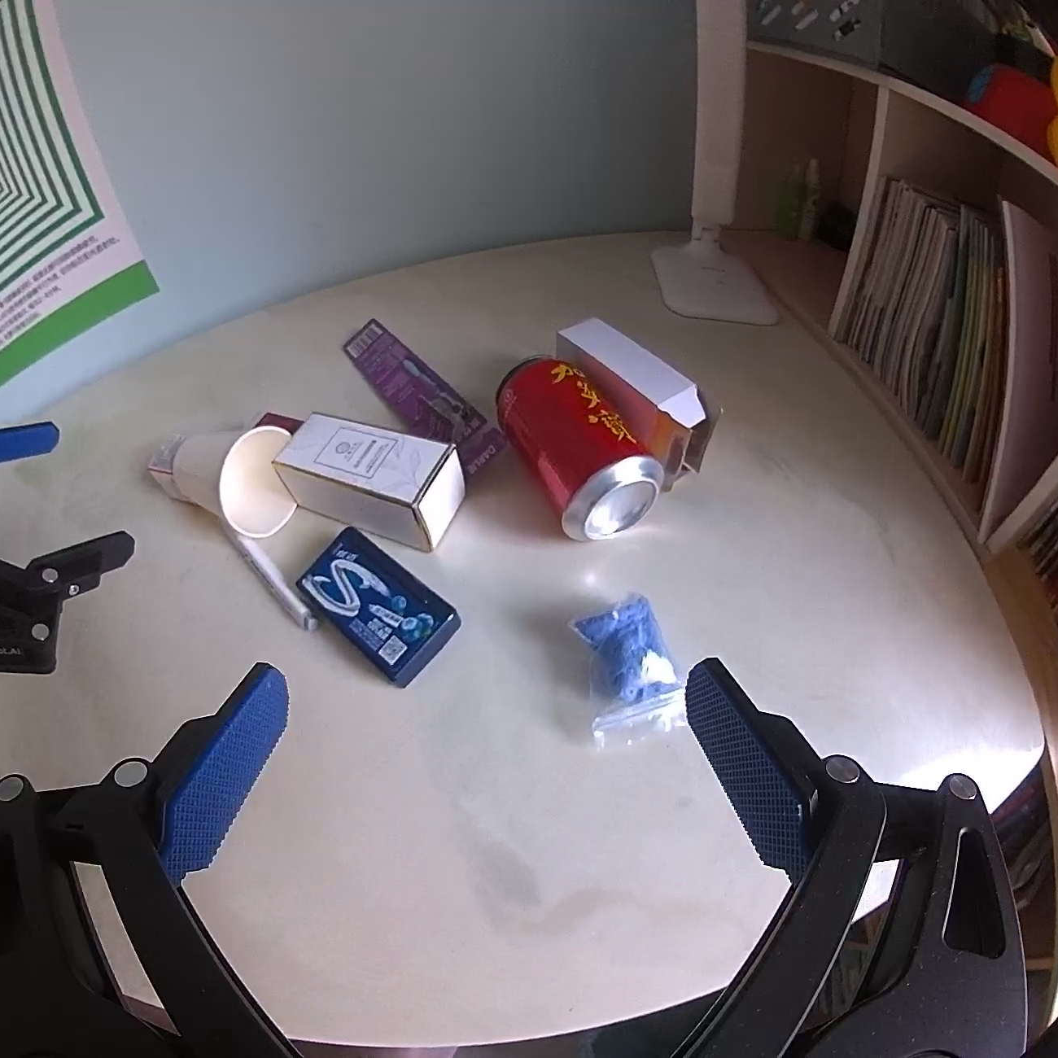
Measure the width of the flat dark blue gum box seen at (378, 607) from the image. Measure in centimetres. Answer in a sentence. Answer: The flat dark blue gum box seen at (378, 607) is roughly 4.9 cm across.
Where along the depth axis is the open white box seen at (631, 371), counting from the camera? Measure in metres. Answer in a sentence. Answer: The depth of the open white box seen at (631, 371) is 0.283 m.
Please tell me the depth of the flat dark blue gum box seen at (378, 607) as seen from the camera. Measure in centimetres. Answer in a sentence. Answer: The flat dark blue gum box seen at (378, 607) appears at a camera distance of 25.9 cm.
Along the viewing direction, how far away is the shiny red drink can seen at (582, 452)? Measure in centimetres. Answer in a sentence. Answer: The depth of the shiny red drink can seen at (582, 452) is 25.0 cm.
